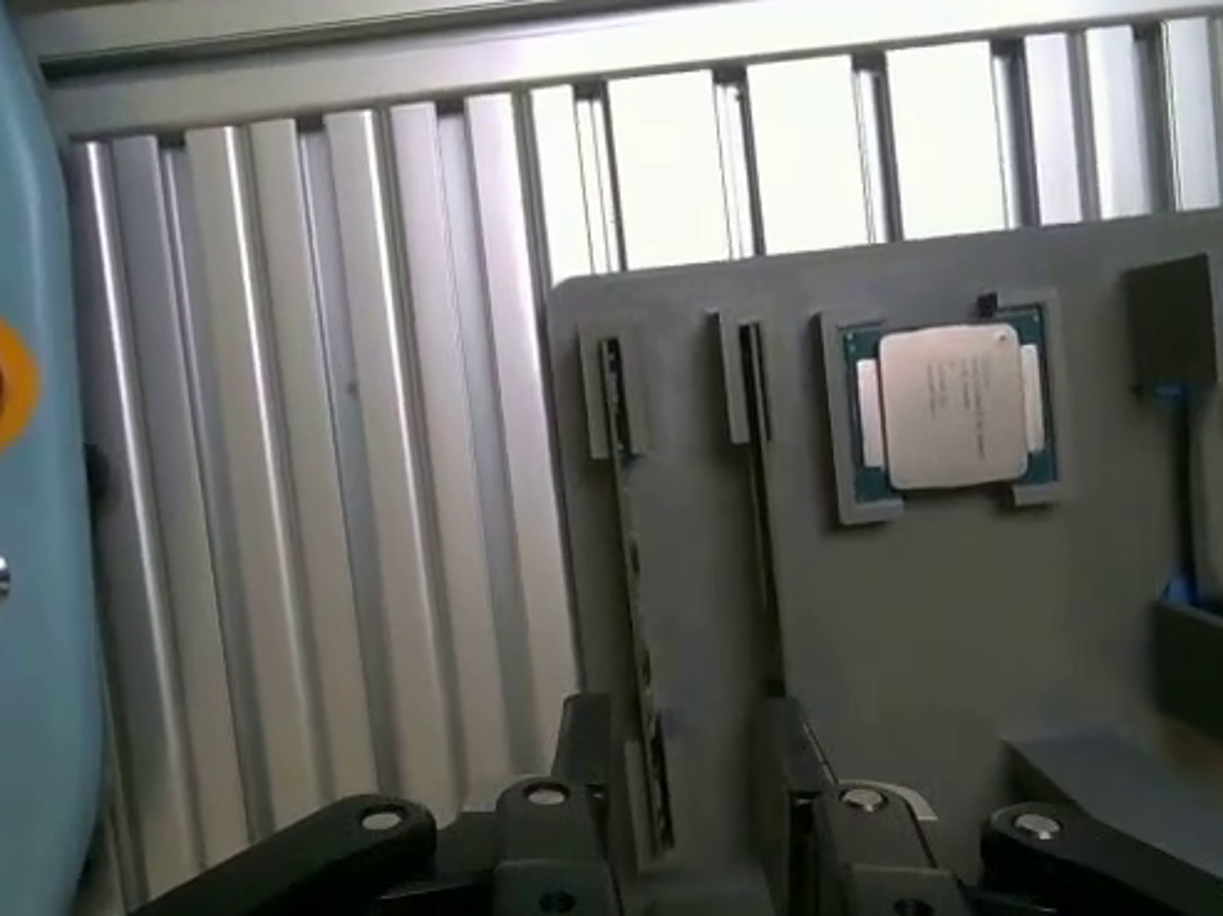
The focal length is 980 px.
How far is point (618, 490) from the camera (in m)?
0.257
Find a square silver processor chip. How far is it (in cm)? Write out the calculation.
Location: (951, 378)
Edge pixels: (947, 329), (961, 484)
Span in pixels = sqrt((961 - 947)^2 + (484 - 329)^2) = 156 px
Real span: about 4.1 cm
Depth = focal length * real span / span in pixels = 980 * 4.1 / 156 = 25.8 cm
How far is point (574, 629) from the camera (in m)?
0.283
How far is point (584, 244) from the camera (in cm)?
27.8
